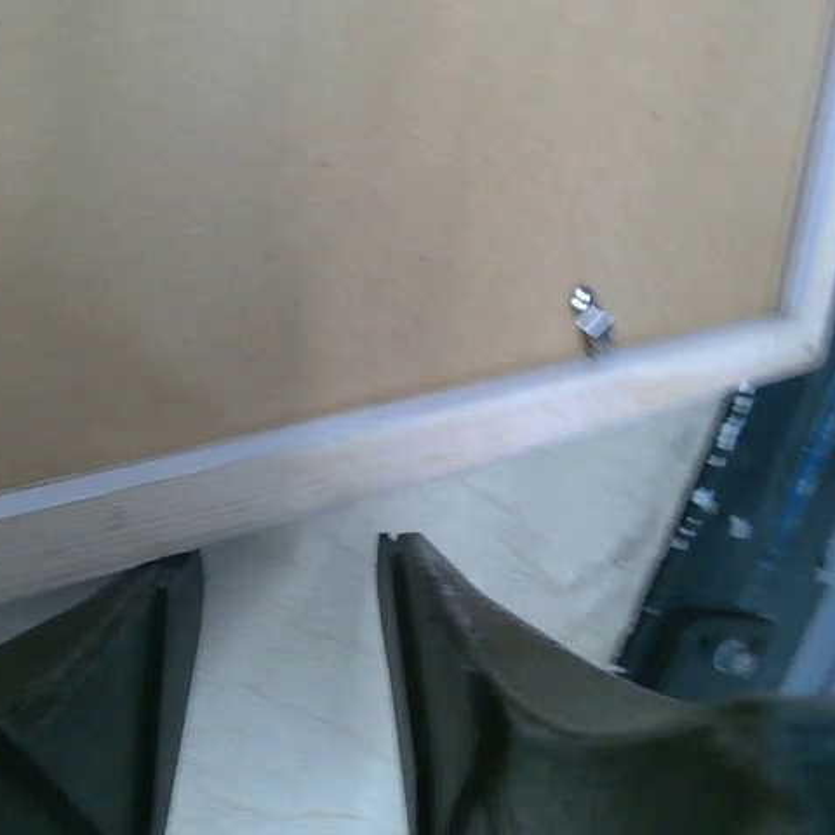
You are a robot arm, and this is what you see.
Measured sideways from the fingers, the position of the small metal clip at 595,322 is 3.0 inches right.
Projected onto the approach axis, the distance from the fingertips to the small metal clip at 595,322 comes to 2.7 inches.
